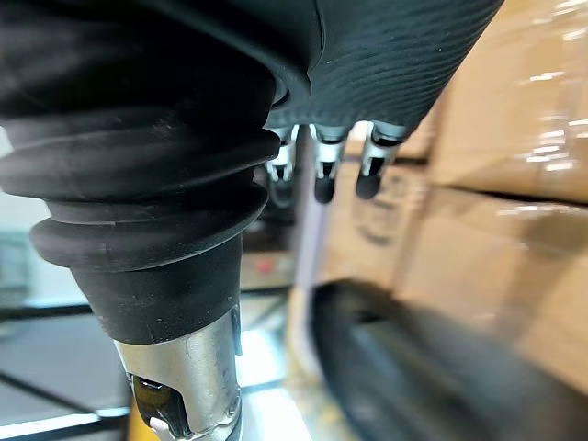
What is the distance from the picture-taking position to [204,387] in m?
0.082

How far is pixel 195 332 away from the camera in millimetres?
72

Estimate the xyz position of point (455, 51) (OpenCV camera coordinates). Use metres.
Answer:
(0.040, -0.043, 0.065)

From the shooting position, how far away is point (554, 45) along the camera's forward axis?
0.153 metres

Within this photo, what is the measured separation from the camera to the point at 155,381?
76mm

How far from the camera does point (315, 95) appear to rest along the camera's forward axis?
0.075 metres

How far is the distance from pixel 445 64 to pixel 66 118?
0.082m

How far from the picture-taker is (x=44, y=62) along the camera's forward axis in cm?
3.6

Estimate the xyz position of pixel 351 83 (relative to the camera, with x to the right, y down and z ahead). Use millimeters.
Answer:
(17, -38, 70)

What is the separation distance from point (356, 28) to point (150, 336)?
81mm

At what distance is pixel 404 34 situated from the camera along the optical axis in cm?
5.6

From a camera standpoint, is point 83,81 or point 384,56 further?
point 384,56

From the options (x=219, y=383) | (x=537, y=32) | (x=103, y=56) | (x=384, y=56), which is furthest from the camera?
(x=537, y=32)

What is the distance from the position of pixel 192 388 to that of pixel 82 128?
7.1cm

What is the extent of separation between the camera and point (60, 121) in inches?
1.68

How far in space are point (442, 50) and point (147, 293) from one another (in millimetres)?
86

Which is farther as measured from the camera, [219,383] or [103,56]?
[219,383]

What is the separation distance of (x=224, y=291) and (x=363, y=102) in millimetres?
65

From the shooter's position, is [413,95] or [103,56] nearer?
[103,56]

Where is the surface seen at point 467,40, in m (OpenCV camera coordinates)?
(0.042, -0.045, 0.064)

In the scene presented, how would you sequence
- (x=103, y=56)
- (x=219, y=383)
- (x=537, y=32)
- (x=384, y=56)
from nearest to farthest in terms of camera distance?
(x=103, y=56) → (x=384, y=56) → (x=219, y=383) → (x=537, y=32)

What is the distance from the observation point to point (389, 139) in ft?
0.408

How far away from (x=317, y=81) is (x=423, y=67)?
26 millimetres
